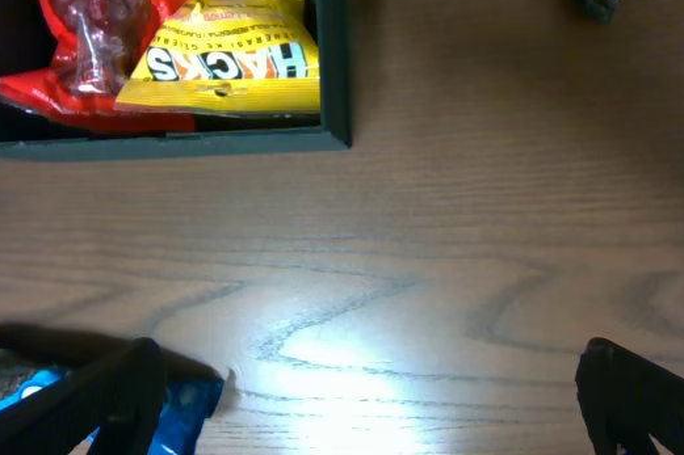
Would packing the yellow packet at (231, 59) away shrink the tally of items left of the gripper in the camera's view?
Yes
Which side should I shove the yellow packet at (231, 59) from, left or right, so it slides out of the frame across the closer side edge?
Right
